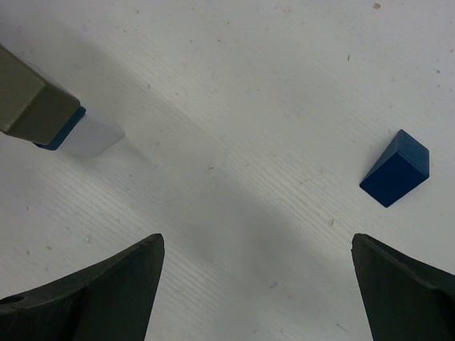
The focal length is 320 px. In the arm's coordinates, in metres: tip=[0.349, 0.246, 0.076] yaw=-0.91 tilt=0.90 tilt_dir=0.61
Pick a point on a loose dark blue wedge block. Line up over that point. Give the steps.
Loose dark blue wedge block: pixel (394, 168)
Where the gripper would land: (254, 223)
Error right in the picture ≈ 0.098 m
Error up in the picture ≈ 0.040 m
Picture right, in the arm's axes = (cos(yaw), sin(yaw)) = (cos(-0.91), sin(-0.91)) = (0.614, -0.790)
Picture up, in the arm's axes = (-sin(yaw), cos(yaw)) = (0.790, 0.614)
Move = error right × picture right + error up × picture up = 0.098 × (0.614, -0.790) + 0.040 × (0.790, 0.614) = (0.092, -0.053) m
New position = tip + move = (0.349, 0.246) + (0.092, -0.053) = (0.441, 0.193) m
Distance to move = √(0.092² + (-0.053)²) = 0.106 m
Lined up before the move (within 0.02 m)? 0.106 ≥ 0.02, so no
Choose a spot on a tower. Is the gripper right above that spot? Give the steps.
Tower: pixel (36, 108)
Where the gripper would land: (254, 223)
Error right in the picture ≈ -0.101 m
Error up in the picture ≈ 0.058 m
Picture right, in the arm's axes = (cos(yaw), sin(yaw)) = (cos(-0.91), sin(-0.91)) = (0.614, -0.790)
Picture up, in the arm's axes = (-sin(yaw), cos(yaw)) = (0.790, 0.614)
Move = error right × picture right + error up × picture up = -0.101 × (0.614, -0.790) + 0.058 × (0.790, 0.614) = (-0.016, 0.115) m
New position = tip + move = (0.349, 0.246) + (-0.016, 0.115) = (0.333, 0.361) m
Distance to move = √((-0.016)² + 0.115²) = 0.116 m
Lined up (within 0.02 m)? 0.116 ≥ 0.02, so no
